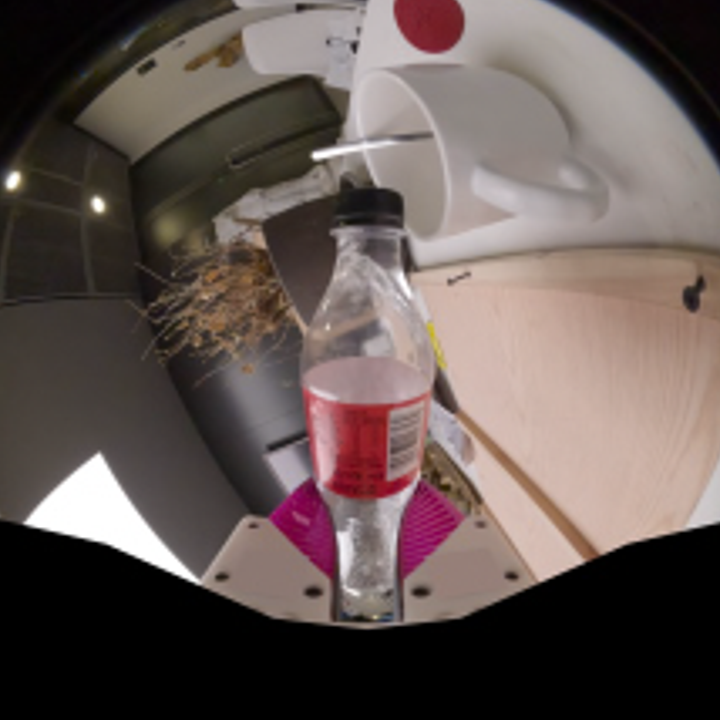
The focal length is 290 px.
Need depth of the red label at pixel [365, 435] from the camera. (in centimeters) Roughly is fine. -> ~9 cm
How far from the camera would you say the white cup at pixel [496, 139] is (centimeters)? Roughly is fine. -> ~7 cm
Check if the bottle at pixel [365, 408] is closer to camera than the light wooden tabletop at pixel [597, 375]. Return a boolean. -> true
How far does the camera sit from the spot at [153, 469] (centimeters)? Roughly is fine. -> ~177 cm
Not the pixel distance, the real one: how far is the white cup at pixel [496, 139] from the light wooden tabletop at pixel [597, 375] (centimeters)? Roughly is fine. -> ~15 cm
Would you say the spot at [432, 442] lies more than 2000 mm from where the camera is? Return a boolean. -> false
